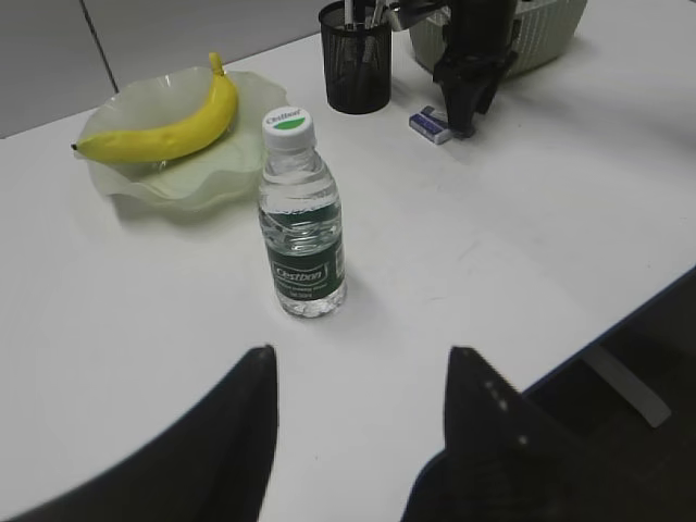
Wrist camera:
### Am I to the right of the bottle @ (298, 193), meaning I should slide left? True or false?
true

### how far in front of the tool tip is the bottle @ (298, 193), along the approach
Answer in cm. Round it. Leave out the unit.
24

